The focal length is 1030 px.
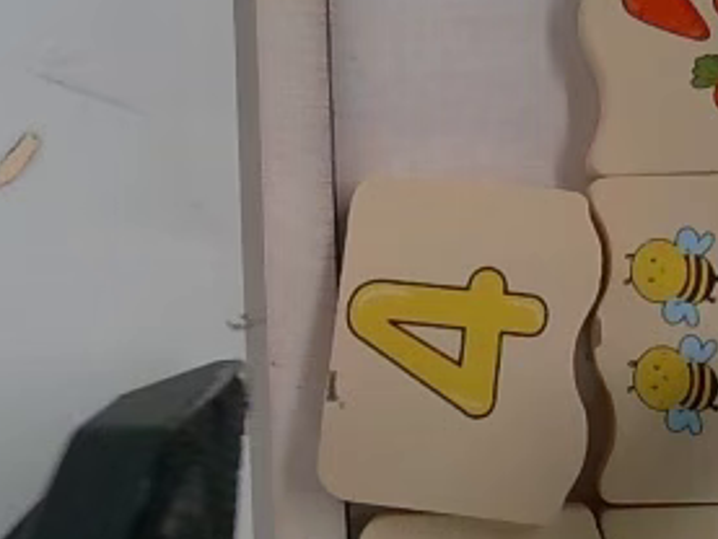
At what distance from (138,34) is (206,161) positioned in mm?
17

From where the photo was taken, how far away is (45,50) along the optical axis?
12.1 centimetres

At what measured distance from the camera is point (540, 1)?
0.115 meters

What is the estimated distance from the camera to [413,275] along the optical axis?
0.113m

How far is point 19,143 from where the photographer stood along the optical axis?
0.121m

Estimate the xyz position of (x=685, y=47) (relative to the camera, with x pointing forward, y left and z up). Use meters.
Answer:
(0.112, -0.036, 0.025)

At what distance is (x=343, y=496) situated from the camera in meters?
0.113

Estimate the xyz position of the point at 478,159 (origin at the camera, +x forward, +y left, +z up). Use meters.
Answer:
(0.115, -0.013, 0.012)

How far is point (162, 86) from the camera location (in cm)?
12.0

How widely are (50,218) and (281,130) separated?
0.029 meters

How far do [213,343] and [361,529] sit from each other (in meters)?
0.027

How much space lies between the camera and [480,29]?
0.116 metres

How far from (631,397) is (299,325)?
0.038m

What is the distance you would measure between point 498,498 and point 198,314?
0.131 ft

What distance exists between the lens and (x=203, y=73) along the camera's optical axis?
4.70 inches

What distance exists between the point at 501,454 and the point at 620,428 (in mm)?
13

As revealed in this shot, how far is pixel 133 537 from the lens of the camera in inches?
2.54

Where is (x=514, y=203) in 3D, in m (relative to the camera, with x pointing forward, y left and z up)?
(0.113, -0.017, 0.007)
